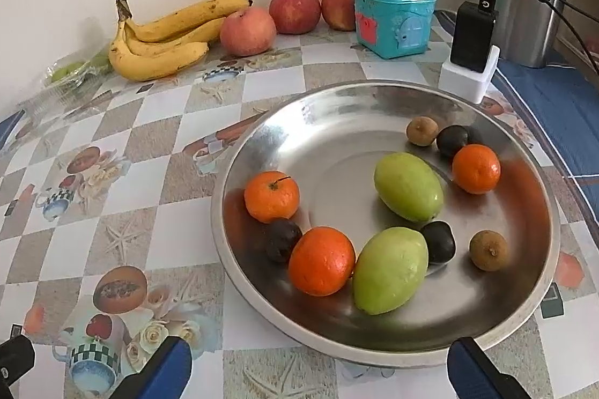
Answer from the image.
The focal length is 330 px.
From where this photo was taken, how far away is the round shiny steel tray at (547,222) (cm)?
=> 17.6 cm.
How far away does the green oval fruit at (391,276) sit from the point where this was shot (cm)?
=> 16.8 cm from the camera.
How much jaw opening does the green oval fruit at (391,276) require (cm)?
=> That'd be about 3.7 cm.
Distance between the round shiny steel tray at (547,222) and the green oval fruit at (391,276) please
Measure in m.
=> Straight line: 0.116 m.
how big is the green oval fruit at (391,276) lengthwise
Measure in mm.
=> Best guess, 53 mm.
